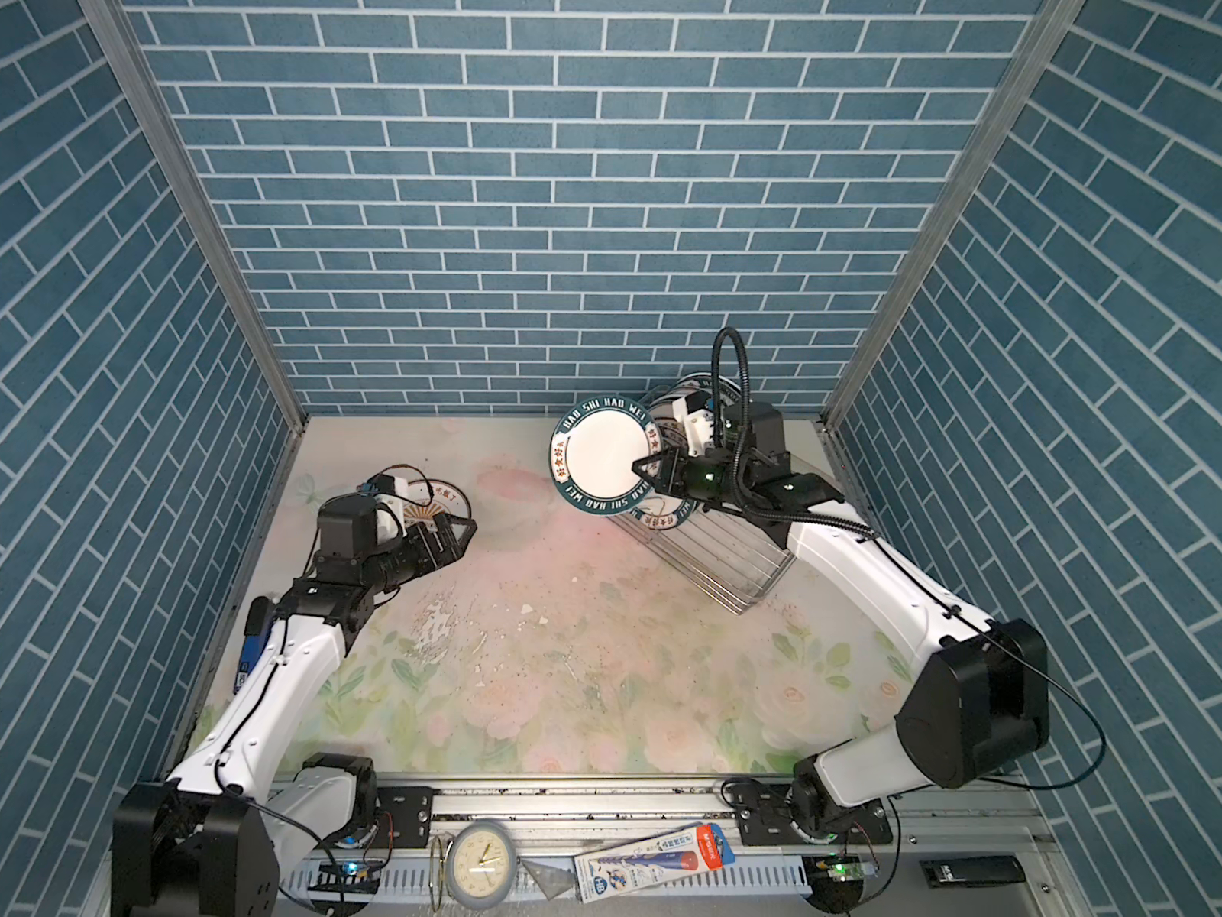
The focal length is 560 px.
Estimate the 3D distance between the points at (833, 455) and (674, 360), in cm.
40.7
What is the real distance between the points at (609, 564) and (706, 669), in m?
0.236
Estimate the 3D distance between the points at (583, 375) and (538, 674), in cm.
60.8
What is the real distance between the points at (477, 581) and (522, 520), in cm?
14.3
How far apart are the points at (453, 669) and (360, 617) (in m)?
0.327
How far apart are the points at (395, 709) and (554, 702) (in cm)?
23.8
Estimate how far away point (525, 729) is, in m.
0.828
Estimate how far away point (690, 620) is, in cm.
93.9
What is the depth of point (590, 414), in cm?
85.8
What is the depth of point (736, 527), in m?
1.034
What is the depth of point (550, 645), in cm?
91.3
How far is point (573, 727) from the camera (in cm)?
83.0
